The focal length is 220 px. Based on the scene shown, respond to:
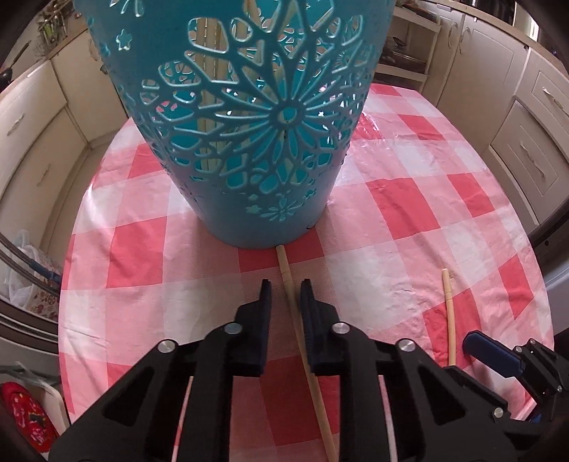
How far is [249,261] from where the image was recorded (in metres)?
0.14

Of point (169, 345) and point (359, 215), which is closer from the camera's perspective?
point (169, 345)

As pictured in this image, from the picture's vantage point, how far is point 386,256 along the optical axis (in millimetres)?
142

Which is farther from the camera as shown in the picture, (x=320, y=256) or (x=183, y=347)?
(x=320, y=256)

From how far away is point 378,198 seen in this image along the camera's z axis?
0.550 ft

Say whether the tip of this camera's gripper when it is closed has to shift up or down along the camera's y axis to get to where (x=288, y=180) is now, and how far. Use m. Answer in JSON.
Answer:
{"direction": "up", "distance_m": 0.055}

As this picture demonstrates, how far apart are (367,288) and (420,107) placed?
319mm

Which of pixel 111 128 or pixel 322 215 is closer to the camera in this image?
pixel 322 215

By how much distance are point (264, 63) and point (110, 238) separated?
18.5 cm

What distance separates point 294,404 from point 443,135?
34.6 centimetres

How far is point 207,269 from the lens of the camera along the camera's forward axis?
0.453 feet

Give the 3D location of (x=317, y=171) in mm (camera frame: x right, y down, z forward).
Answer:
(15, -25, 91)

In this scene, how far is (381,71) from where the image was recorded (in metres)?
0.65

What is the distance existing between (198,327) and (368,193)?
16.1 centimetres

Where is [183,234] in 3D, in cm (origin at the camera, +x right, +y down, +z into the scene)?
(-7.4, 0.3, 15.1)

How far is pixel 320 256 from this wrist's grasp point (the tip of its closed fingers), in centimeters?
3.3

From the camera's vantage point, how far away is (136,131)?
22.1 cm

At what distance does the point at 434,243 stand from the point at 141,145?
0.31m

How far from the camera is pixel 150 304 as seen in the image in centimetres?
12.3

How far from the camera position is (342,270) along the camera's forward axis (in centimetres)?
13.8

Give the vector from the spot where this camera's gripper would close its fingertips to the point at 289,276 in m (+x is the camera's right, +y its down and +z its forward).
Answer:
(0.004, -0.006, 0.006)

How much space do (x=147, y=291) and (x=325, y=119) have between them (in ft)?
0.49

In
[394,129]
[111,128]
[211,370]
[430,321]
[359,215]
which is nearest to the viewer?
[211,370]

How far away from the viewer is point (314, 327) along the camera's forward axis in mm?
83

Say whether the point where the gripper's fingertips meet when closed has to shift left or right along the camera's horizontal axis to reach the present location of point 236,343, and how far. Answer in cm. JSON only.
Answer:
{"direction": "left", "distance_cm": 1.7}

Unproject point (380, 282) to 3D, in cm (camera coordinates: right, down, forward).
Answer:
(6.5, 3.5, 13.3)

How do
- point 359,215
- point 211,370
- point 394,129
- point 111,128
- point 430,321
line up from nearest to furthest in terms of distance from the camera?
point 211,370 → point 430,321 → point 359,215 → point 394,129 → point 111,128
